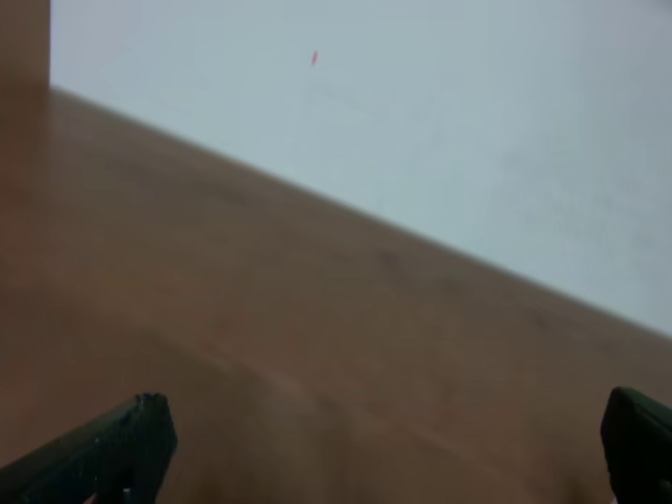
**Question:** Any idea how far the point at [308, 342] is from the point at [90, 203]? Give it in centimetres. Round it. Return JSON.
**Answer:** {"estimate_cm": 26}

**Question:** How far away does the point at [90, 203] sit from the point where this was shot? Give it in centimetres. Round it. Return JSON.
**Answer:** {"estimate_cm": 46}

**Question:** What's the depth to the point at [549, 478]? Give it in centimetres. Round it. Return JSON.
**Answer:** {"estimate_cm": 32}

